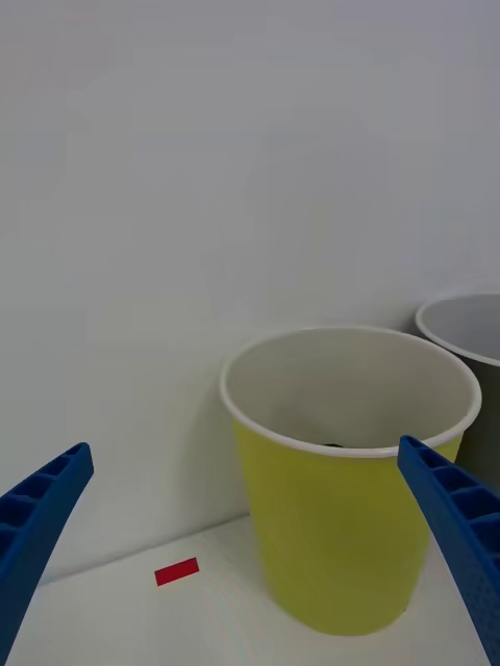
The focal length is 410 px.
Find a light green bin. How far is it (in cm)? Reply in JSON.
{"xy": [332, 542], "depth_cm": 30.5}
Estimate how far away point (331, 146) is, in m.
0.369
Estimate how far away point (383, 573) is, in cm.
32.6
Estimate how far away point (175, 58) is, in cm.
30.2
